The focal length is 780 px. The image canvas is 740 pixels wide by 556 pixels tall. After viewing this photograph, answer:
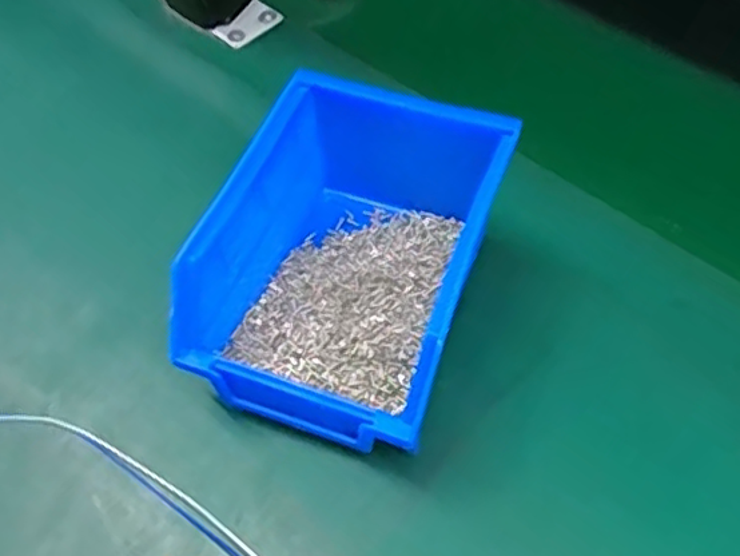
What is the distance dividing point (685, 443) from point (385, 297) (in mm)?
142

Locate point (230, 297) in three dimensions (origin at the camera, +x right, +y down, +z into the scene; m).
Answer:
(-0.060, 0.008, 0.335)

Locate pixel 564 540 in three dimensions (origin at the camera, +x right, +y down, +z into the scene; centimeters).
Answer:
(7.7, 10.4, 30.8)

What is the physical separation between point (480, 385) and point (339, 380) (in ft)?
0.208

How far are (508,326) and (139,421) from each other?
6.69 inches

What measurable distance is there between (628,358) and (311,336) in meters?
0.140

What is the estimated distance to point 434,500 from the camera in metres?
0.318

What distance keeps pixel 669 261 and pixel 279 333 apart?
0.186m

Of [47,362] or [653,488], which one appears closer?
[653,488]

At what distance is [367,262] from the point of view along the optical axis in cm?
36.9

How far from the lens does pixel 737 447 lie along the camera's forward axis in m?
0.318

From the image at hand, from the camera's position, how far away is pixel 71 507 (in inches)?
12.56

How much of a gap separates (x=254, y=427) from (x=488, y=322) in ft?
0.377

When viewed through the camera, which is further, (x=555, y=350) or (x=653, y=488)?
(x=555, y=350)

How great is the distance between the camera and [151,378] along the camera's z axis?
1.146 ft

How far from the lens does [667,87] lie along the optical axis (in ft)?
3.813

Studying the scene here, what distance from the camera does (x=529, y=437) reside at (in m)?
0.330

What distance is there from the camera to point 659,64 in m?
1.183

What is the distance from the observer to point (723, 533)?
30.2 centimetres

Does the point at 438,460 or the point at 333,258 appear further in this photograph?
the point at 333,258

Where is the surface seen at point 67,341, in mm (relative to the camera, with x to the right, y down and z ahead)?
(-142, 30, 363)
